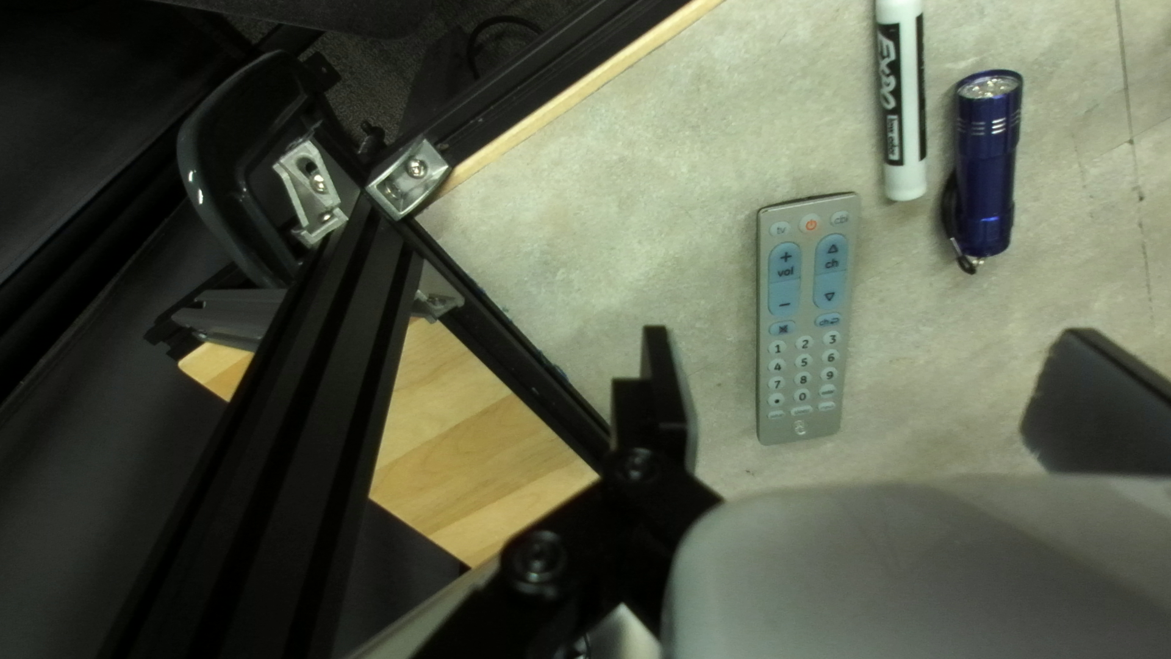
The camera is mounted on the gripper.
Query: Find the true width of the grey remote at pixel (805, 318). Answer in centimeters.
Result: About 4.9 cm
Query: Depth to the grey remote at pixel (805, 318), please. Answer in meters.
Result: About 0.335 m
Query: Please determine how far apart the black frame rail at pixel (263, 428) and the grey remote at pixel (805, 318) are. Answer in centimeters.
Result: About 25.9 cm
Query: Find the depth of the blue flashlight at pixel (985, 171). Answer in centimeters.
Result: About 29.7 cm
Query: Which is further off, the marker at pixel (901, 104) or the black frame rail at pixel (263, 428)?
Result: The marker
